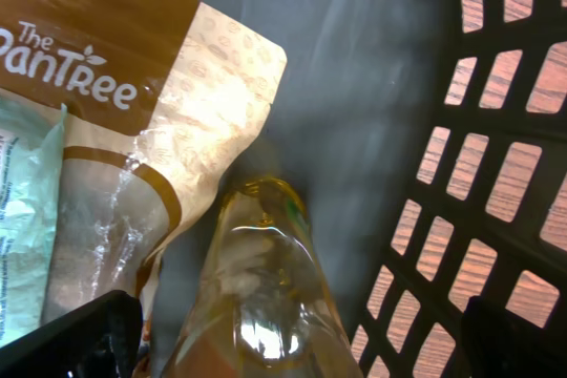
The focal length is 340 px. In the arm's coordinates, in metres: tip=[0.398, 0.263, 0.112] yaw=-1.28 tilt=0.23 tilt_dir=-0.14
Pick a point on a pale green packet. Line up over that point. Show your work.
Pale green packet: at (9, 141)
Going straight down, the gripper lands at: (279, 213)
Gap right in the picture ≈ -0.092 m
Gap up in the picture ≈ 0.043 m
Picture right, in the arm's axes = (cos(yaw), sin(yaw)) = (cos(-1.28), sin(-1.28)) = (0.287, -0.958)
Picture up, in the arm's axes = (-sin(yaw), cos(yaw)) = (0.958, 0.287)
Move = gap right × picture right + gap up × picture up = -0.092 × (0.287, -0.958) + 0.043 × (0.958, 0.287) = (0.015, 0.100) m
Target = tip + move = (0.398, 0.263) + (0.015, 0.100) = (0.413, 0.363) m
Distance to move = √(0.015² + 0.100²) = 0.101 m
Lined up before the move (within 0.02 m)? 0.101 ≥ 0.02, so no
